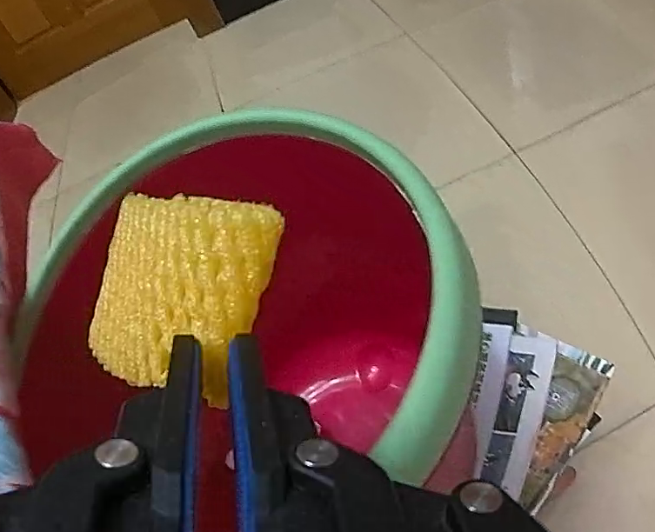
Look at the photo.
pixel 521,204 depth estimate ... 83.9 centimeters
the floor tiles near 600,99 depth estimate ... 90.9 centimeters
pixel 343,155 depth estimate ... 25.3 centimeters
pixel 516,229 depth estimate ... 81.6 centimeters
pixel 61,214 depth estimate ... 121.9 centimeters
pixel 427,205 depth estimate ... 20.0 centimeters
